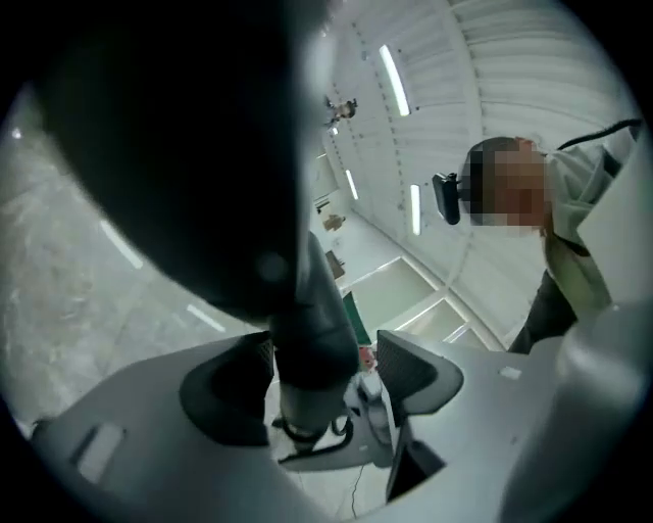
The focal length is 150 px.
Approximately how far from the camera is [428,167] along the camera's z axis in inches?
94.81

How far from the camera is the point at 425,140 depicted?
2.07 m

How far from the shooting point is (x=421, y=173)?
2652 mm

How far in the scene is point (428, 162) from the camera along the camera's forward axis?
2.35 metres

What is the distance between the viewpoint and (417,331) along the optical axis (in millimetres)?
3224

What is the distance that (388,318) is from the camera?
3.72 m
